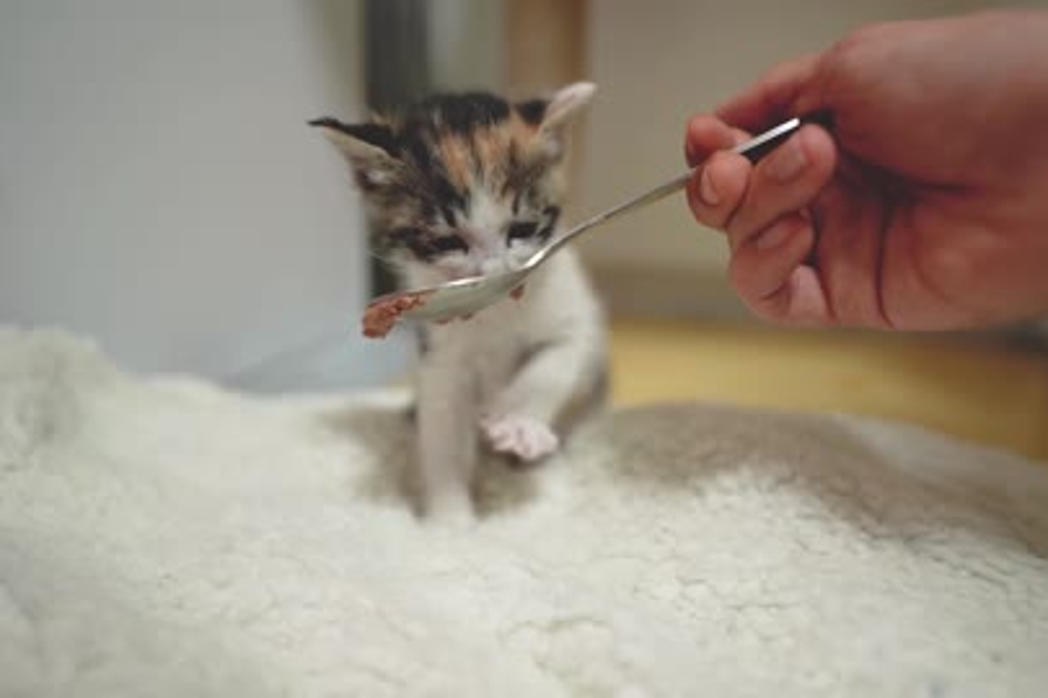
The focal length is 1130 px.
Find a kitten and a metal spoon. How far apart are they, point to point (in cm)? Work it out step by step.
Kitten: at (474, 228), depth ≈ 32.5 cm
Metal spoon: at (511, 280), depth ≈ 31.5 cm
Offset in the image plane ≈ 1.9 cm
Depth offset = 32.5 - 31.5 = 1.0 cm
Distance = √(offset in the image plane² + depth offset²) = √(1.9² + 1.0²) = 2.1 cm
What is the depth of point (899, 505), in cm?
30.6
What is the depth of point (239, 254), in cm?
46.1
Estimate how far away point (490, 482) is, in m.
0.372
